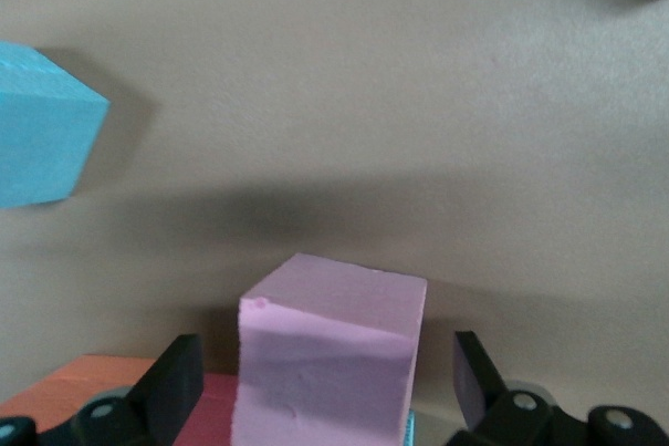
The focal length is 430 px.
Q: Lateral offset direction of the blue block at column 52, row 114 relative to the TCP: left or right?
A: left
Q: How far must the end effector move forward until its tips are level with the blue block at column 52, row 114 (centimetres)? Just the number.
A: 4.4
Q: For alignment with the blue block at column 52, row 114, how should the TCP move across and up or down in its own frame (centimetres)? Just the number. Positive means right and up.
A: [-12.9, 8.7]
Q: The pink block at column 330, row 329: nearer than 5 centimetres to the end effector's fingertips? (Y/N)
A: Y
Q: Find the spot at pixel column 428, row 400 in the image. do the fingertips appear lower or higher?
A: higher
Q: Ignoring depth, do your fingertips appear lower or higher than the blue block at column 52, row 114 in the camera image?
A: lower
